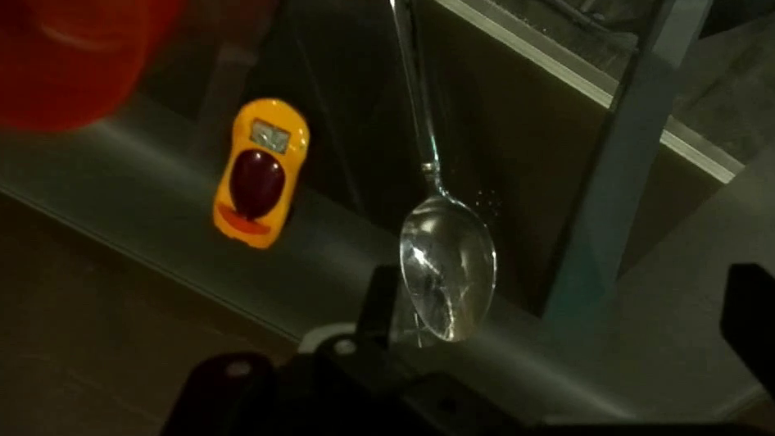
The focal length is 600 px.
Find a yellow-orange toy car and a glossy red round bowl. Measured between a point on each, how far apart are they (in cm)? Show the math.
Yellow-orange toy car: pixel (260, 171), depth ≈ 24.8 cm
Glossy red round bowl: pixel (48, 20), depth ≈ 23.7 cm
Difference in the image plane ≈ 9.9 cm
Depth difference = 24.8 - 23.7 = 1.1 cm
Straight-line distance = sqrt(difference in the image plane^2 + depth difference^2) = sqrt(9.9^2 + 1.1^2) = 10.0 cm
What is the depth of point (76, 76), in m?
0.229
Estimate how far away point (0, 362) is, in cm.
27.8
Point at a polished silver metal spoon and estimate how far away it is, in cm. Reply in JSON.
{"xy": [426, 138], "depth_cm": 24.9}
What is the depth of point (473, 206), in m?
0.266
